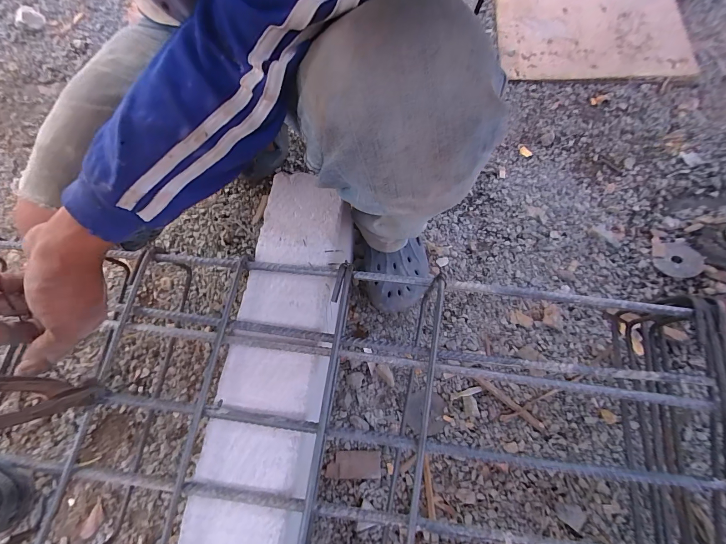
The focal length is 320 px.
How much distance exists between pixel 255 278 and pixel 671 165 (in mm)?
740

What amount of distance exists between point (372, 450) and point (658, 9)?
39.83 inches

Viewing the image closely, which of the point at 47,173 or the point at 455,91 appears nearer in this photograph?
the point at 455,91

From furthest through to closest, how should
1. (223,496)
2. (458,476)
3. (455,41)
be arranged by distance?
(458,476) → (223,496) → (455,41)

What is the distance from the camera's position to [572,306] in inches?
21.76

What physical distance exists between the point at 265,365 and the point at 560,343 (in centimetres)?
47.0

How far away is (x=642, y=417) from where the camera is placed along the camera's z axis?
42.8cm

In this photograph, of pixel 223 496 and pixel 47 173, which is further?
pixel 47 173

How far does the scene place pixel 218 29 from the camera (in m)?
0.229

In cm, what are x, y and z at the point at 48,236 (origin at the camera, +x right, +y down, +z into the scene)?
(-25.8, -2.9, 26.6)

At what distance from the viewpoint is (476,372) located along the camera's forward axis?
0.332m

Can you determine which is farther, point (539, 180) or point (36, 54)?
point (36, 54)

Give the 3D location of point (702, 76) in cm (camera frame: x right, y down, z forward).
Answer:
(64.6, -37.2, 61.7)

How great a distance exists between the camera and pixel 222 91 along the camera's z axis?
24.4 centimetres

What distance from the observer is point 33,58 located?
833 mm

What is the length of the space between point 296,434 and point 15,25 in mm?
1296

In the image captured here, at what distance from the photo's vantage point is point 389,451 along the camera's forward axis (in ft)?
1.623

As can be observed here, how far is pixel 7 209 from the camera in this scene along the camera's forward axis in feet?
2.274

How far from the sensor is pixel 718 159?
56.1 centimetres

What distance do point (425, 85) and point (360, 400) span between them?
0.475 meters

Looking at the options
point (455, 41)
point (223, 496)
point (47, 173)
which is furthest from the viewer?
point (47, 173)

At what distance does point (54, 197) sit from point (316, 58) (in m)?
0.404

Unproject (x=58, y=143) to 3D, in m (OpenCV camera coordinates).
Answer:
(-0.363, -0.153, 0.387)
